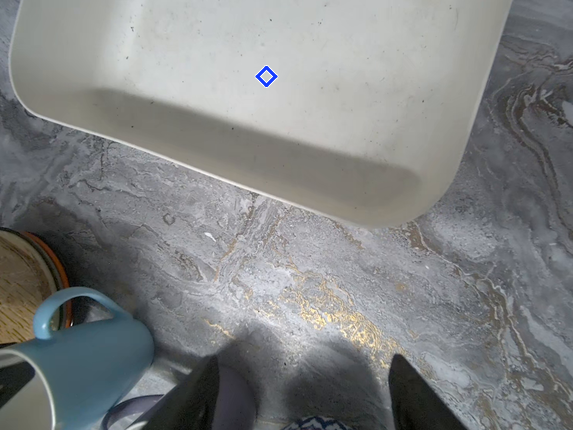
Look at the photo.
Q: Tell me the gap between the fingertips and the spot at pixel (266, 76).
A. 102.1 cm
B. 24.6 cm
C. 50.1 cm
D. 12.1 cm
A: B.
